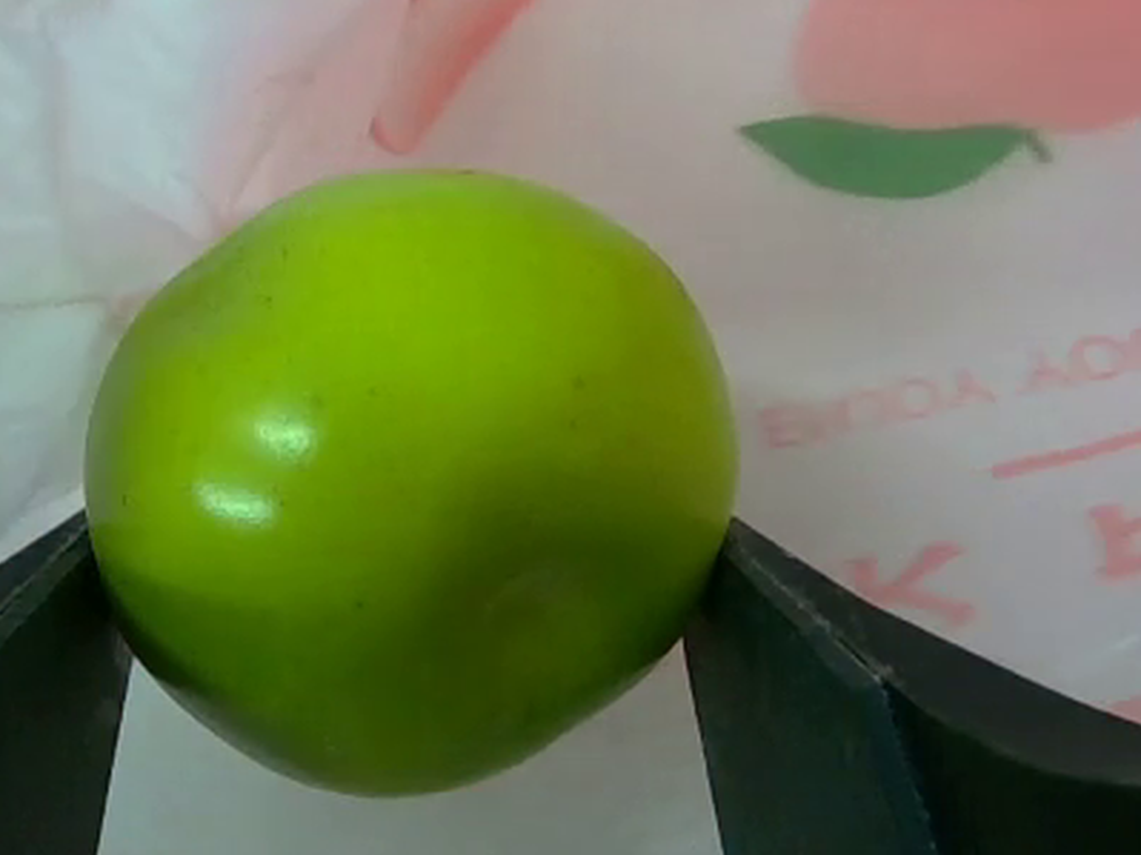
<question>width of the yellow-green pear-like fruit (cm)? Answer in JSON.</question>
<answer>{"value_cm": 7.4}</answer>
